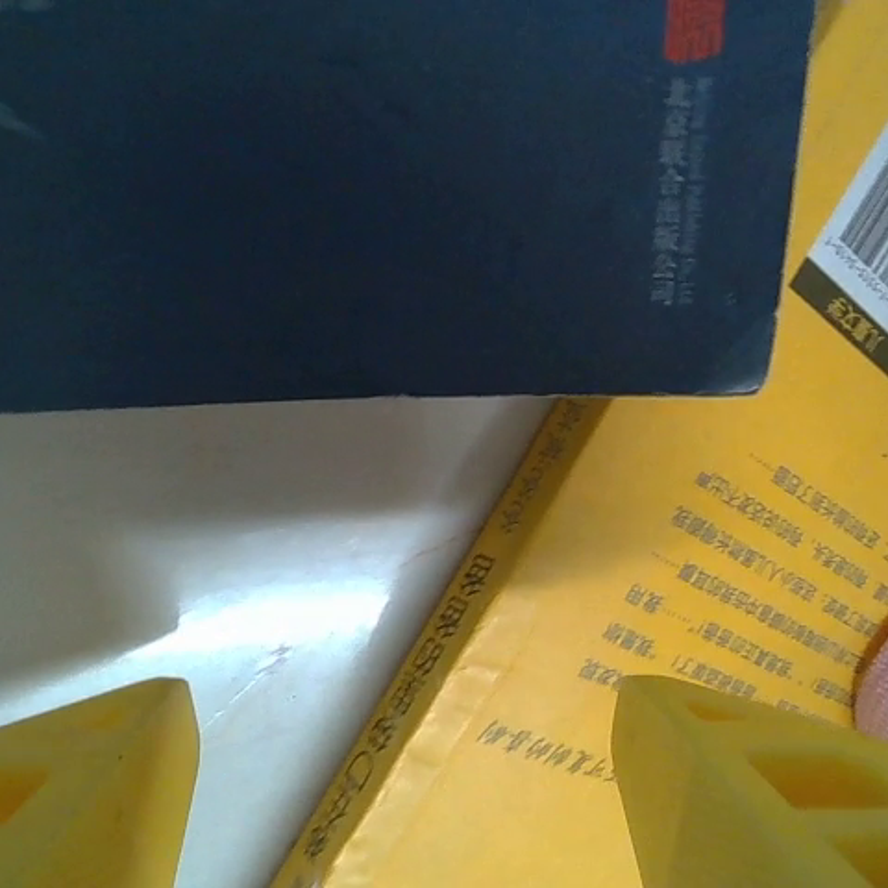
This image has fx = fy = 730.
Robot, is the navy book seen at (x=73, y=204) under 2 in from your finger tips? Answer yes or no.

No

